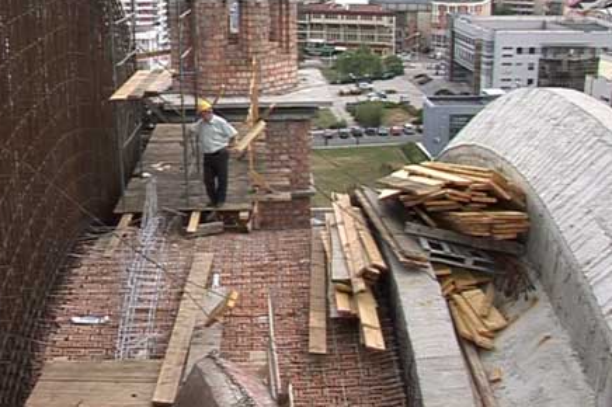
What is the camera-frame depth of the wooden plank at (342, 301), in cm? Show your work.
Edge pixels: (339, 289), (343, 316)
Actual span parallel to the image plane ≈ 24.0 cm
Span in the image = sqrt((343 - 339)^2 + (316 - 289)^2) = 27 px
Focal length ≈ 880 px
Distance = focal length * actual span / span in the image = 880 * 24.0 / 27 = 782.2 cm
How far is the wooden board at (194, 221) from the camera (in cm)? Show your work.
Edge pixels: (197, 210), (190, 234)
Actual span parallel to the image plane ≈ 28.7 cm
Span in the image = sqrt((197 - 190)^2 + (234 - 210)^2) = 25 px
Distance = focal length * actual span / span in the image = 880 * 28.7 / 25 = 1010.2 cm
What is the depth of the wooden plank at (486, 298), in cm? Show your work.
Edge pixels: (489, 283), (484, 317)
Actual span parallel to the image plane ≈ 31.7 cm
Span in the image = sqrt((489 - 484)^2 + (317 - 283)^2) = 34 px
Distance = focal length * actual span / span in the image = 880 * 31.7 / 34 = 820.5 cm
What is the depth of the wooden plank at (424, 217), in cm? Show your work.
Edge pixels: (415, 207), (433, 226)
Actual span parallel to the image plane ≈ 26.0 cm
Span in the image = sqrt((433 - 415)^2 + (226 - 207)^2) = 26 px
Distance = focal length * actual span / span in the image = 880 * 26.0 / 26 = 880.0 cm
